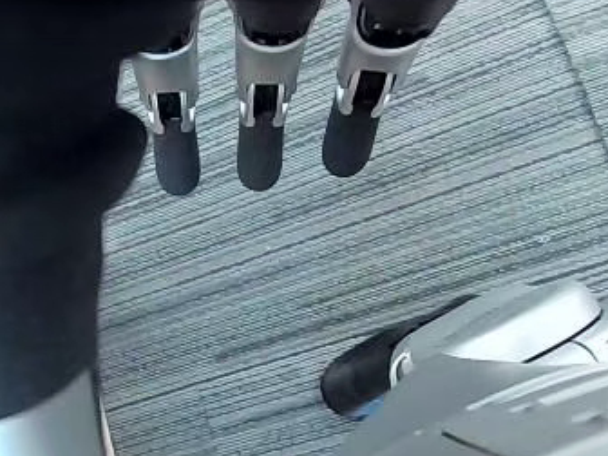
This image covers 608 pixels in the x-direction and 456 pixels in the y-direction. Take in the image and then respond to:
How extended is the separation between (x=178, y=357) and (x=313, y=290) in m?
0.17

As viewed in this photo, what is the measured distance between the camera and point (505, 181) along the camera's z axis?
0.63 m

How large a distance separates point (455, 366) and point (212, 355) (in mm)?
376

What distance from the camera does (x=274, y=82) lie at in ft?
0.54

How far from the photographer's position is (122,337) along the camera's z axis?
24.17 inches

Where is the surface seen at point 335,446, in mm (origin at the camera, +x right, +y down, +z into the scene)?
(34, 229, 574)

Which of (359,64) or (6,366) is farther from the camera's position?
(359,64)

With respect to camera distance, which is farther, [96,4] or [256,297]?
[256,297]

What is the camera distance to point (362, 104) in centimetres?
16.4

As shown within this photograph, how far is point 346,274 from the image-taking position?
61.5 cm

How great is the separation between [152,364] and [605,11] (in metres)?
0.60

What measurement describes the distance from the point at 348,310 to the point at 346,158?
1.415 ft

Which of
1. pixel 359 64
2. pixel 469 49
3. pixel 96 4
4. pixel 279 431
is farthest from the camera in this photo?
pixel 469 49

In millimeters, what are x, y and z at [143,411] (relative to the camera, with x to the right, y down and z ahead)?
(-181, 210, 593)

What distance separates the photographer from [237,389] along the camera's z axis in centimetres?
59.3

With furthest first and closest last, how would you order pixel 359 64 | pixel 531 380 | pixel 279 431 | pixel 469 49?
pixel 469 49 > pixel 279 431 > pixel 531 380 > pixel 359 64

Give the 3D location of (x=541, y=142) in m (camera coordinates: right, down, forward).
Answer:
(0.234, -0.083, 0.634)

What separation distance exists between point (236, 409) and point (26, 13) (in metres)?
0.59

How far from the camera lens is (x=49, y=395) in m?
0.06

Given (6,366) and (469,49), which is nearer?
(6,366)

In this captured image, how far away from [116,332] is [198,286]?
0.11m

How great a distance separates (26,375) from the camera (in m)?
0.06

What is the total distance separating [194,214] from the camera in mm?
642
